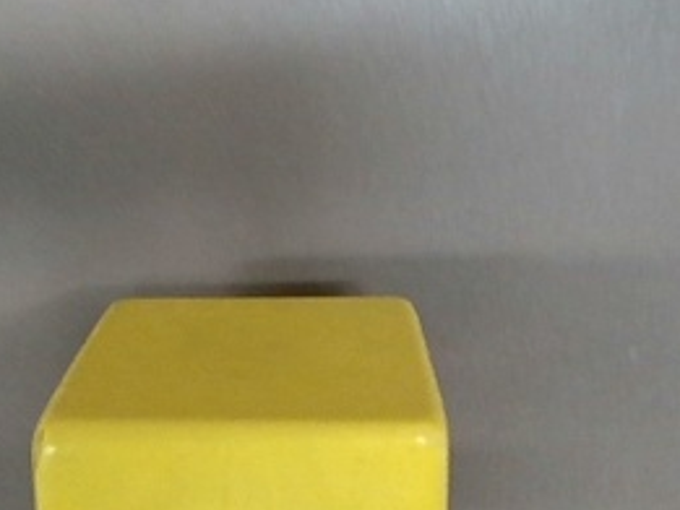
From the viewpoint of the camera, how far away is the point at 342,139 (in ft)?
0.587

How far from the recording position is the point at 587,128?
180 millimetres

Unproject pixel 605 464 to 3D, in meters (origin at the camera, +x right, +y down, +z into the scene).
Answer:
(0.050, 0.040, 0.194)

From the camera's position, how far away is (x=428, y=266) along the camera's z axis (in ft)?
0.606

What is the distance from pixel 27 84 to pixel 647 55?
11.0 centimetres

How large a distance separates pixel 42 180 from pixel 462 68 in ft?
0.253

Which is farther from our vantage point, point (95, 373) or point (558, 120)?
point (558, 120)

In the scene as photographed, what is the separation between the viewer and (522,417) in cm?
19.2

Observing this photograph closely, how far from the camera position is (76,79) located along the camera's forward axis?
17.5 cm

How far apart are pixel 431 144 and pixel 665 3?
4.8 centimetres

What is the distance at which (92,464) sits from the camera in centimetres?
12.2

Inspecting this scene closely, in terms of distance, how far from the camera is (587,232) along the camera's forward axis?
7.25 inches

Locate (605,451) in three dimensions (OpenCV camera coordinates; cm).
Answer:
(5.0, 3.7, 19.4)

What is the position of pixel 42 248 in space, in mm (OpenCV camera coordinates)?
(-54, -1, 182)

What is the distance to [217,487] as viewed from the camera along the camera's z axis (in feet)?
0.402

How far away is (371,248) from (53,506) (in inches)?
3.13

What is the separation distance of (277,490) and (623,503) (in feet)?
0.321

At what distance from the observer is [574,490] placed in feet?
0.640

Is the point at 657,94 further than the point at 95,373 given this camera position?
Yes

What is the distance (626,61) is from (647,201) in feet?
0.085
